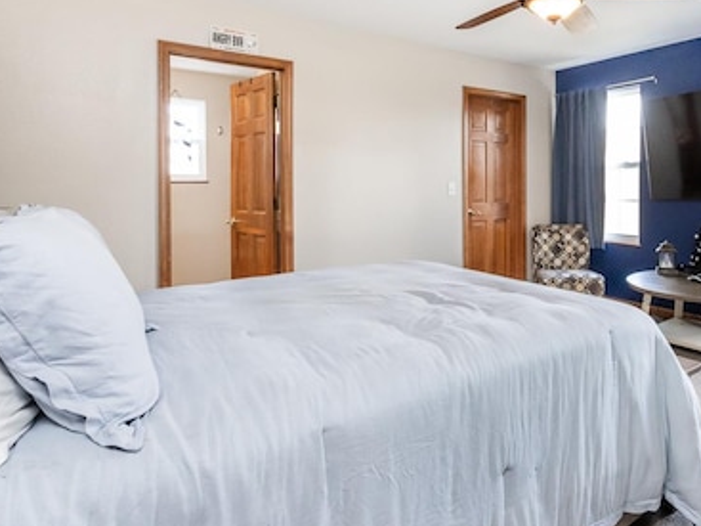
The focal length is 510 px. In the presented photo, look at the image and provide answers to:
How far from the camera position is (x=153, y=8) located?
341 cm

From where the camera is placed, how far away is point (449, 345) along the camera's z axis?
1426 millimetres

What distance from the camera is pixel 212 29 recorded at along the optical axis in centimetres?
356

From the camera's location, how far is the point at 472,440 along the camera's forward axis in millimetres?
1312

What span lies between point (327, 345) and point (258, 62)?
2861 mm

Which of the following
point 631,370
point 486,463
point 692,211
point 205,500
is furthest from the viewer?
point 692,211

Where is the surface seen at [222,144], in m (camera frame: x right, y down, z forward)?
(-1.27, -1.26, 5.61)

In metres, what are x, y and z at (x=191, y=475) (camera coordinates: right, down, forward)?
(-0.26, 0.37, 1.02)

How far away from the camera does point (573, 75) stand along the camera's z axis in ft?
15.9

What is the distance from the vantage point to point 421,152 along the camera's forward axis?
174 inches

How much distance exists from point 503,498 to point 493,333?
430 mm

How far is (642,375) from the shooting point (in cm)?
161

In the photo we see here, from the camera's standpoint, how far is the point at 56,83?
328 centimetres

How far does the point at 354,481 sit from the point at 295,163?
3.05 m

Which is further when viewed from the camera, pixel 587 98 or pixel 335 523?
pixel 587 98

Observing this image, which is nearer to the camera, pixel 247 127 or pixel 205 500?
pixel 205 500

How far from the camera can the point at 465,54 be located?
14.8 ft

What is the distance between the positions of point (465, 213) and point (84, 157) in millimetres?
2951

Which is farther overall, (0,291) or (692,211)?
(692,211)

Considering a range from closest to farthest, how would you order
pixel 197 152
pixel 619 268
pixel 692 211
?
1. pixel 692 211
2. pixel 619 268
3. pixel 197 152

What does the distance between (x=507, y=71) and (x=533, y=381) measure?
418 centimetres

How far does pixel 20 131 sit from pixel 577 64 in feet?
14.9

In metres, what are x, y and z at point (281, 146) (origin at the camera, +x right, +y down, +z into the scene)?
(-0.47, -0.88, 3.92)
